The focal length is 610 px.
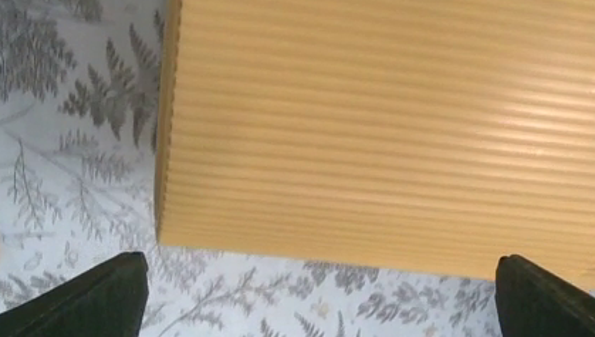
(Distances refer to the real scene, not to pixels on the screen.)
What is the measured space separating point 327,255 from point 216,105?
0.081 m

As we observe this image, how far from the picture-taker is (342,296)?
49.7cm

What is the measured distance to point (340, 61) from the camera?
22.1 centimetres

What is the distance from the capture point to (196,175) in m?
0.226

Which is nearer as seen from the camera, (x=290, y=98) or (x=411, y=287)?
(x=290, y=98)

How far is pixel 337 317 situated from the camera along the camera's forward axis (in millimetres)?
494

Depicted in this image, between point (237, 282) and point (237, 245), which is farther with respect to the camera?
point (237, 282)

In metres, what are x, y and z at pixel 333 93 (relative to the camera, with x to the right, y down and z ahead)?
(0.013, -0.027, 0.222)

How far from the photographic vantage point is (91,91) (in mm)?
382

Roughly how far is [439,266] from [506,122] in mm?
71

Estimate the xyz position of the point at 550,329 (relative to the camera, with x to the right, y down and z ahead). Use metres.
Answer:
(0.047, 0.030, 0.110)

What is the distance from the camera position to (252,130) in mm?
222

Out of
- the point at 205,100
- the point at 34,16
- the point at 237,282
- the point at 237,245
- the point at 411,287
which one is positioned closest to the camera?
the point at 205,100

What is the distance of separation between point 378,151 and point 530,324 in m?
0.115

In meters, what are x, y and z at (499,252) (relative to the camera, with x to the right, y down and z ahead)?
(0.086, 0.036, 0.255)

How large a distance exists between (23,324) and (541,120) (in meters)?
0.197

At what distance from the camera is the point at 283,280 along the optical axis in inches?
18.26

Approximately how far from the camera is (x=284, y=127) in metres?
0.222

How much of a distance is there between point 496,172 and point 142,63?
252 millimetres

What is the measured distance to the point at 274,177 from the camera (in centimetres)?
22.8

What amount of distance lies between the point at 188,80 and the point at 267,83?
0.028m

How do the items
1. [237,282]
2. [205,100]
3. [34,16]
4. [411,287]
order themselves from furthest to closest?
[411,287]
[237,282]
[34,16]
[205,100]

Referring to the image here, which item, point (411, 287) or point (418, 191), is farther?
point (411, 287)
